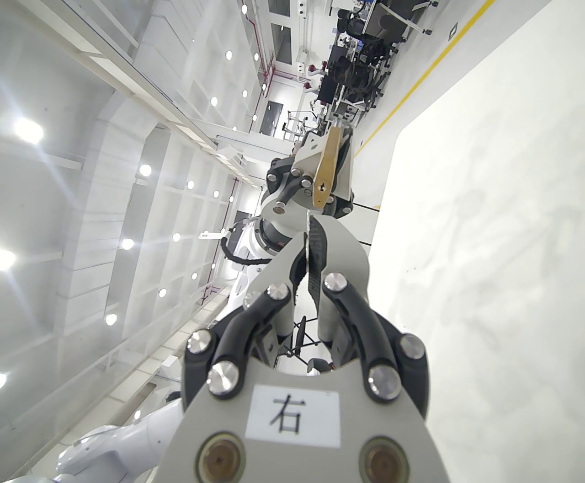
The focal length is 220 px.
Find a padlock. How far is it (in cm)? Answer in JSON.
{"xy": [326, 166], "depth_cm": 14.8}
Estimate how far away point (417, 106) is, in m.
2.280
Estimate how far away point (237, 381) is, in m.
0.062
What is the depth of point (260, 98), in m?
6.389
